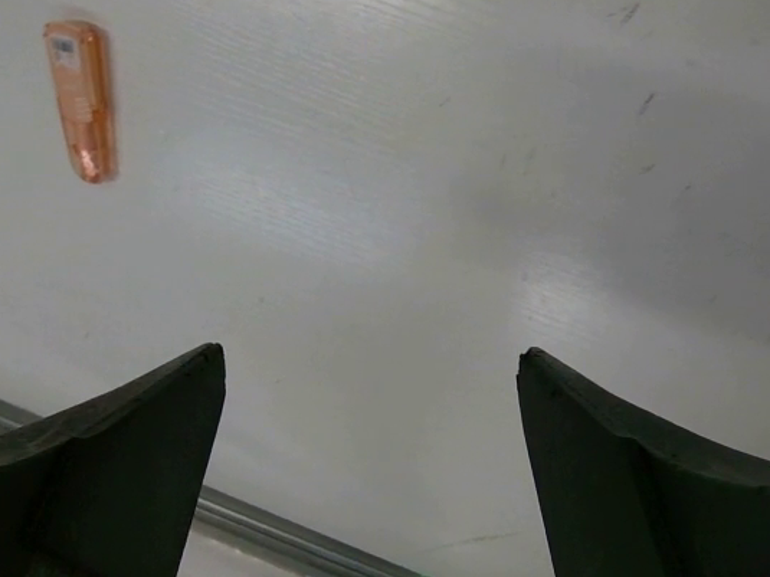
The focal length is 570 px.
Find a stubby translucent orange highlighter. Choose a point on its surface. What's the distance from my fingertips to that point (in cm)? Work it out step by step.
Where the fingertips would meet: at (368, 357), depth ~ 14.9 cm
Stubby translucent orange highlighter: at (77, 43), depth ~ 27.8 cm
Ahead = object depth - fingertip depth = 27.8 - 14.9 = 12.9 cm
Right of the fingertips ~ -15.1 cm
Down from the fingertips ~ -13.9 cm
Straight-line distance = sqrt(ahead**2 + right**2 + down**2) = sqrt(12.9**2 + (-15.1)**2 + (-13.9)**2) = 24.2 cm
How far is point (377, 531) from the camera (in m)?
0.422
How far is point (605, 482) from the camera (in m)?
0.087
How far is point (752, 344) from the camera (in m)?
0.279
